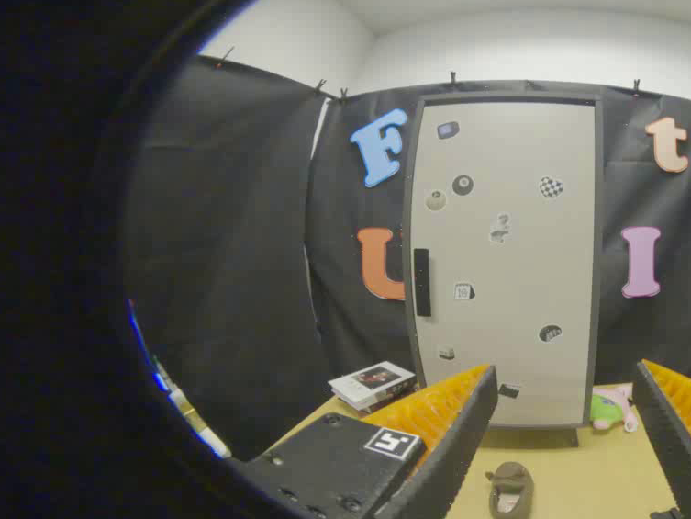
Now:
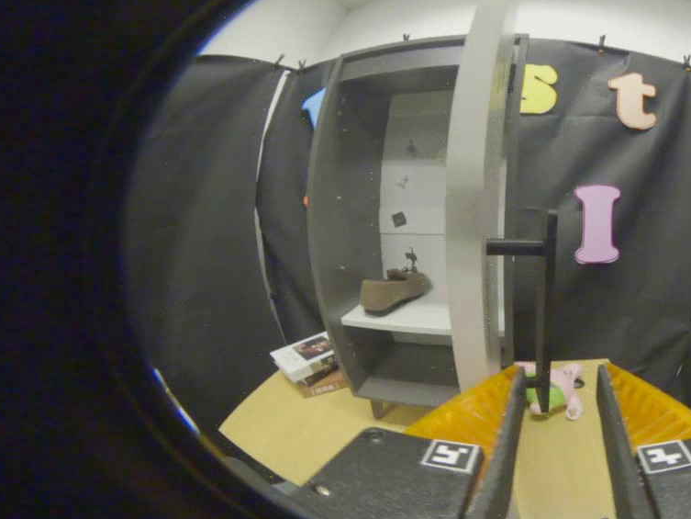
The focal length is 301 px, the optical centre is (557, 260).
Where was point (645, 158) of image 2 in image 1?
[680, 199]
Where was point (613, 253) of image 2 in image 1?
[655, 287]
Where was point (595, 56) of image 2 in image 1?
[631, 101]
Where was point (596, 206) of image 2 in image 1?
[640, 245]
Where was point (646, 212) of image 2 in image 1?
[682, 249]
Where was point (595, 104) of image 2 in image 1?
[634, 149]
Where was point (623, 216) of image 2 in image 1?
[663, 253]
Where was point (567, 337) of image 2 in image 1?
[616, 363]
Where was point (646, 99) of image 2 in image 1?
[679, 143]
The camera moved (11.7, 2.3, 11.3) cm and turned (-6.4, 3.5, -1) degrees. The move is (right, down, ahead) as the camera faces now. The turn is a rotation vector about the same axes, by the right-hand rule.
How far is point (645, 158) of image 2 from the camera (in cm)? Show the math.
In image 1: (680, 199)
Lens distortion: too large to triangulate
Estimated depth: about 101.2 cm
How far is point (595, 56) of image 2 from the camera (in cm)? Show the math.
In image 1: (631, 101)
Lens distortion: too large to triangulate
Estimated depth: about 93.4 cm
